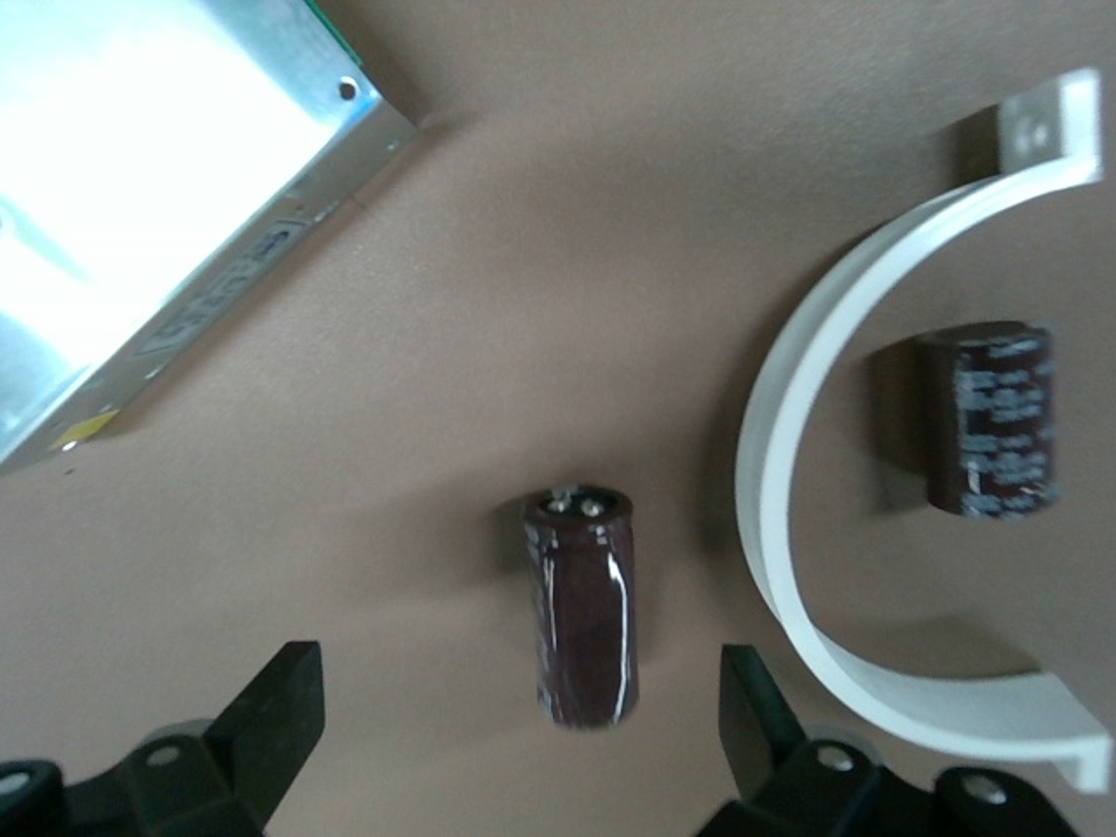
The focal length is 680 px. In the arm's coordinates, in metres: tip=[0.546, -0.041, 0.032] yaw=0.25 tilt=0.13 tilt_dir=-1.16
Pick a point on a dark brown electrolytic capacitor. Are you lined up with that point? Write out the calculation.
Dark brown electrolytic capacitor: pixel (581, 605)
Going straight down, the gripper lands at: (526, 602)
Offset right in the picture ≈ 0.016 m
Offset up in the picture ≈ 0.013 m
Picture right, in the arm's axes = (cos(yaw), sin(yaw)) = (cos(0.25), sin(0.25)) = (0.969, 0.247)
Picture up, in the arm's axes = (-sin(yaw), cos(yaw)) = (-0.247, 0.969)
Move = offset right · picture right + offset up · picture up = 0.016 · (0.969, 0.247) + 0.013 · (-0.247, 0.969) = (0.012, 0.017) m
Target = tip + move = (0.546, -0.041) + (0.012, 0.017) = (0.558, -0.024) m
Distance to move = √(0.012² + 0.017²) = 0.021 m
Lined up (within 0.02 m)? 0.021 ≥ 0.02, so no
